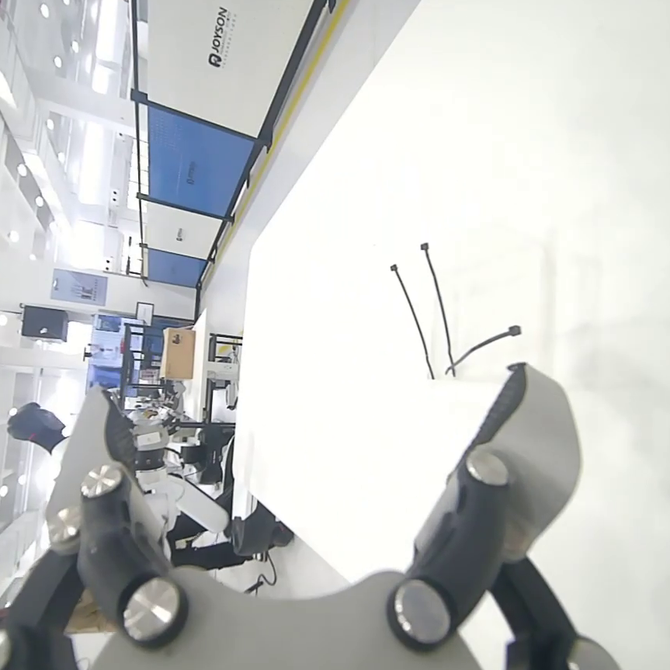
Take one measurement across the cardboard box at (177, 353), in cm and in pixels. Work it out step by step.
Real size ≈ 30.5 cm
Edge pixels: (176, 379), (179, 329)
Apparent size = √((179 - 176)² + (379 - 329)²) = 50 px
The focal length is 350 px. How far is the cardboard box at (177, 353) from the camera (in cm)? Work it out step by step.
Distance from the camera = focal length × real size / apparent size = 350 × 30.5 / 50 = 213.5 cm
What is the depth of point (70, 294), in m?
4.17
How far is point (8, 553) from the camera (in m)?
4.43
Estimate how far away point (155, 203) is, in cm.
351.9
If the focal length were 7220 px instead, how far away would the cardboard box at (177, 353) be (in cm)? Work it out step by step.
Distance from the camera = focal length × real size / apparent size = 7220 × 30.5 / 50 = 4404.2 cm
